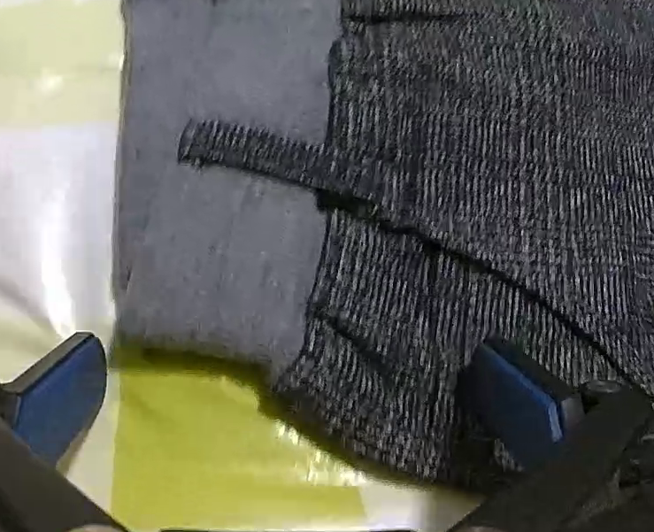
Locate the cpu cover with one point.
I can't see the cpu cover here.
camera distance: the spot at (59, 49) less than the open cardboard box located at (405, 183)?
I don't see the open cardboard box anywhere in the frame.
Where along the depth axis is the spot at (69, 273), counting from the camera, in millimetres?
159 mm
Estimate the camera's range to the lighter grey waistband located at (215, 229). Use millimetres.
155 mm
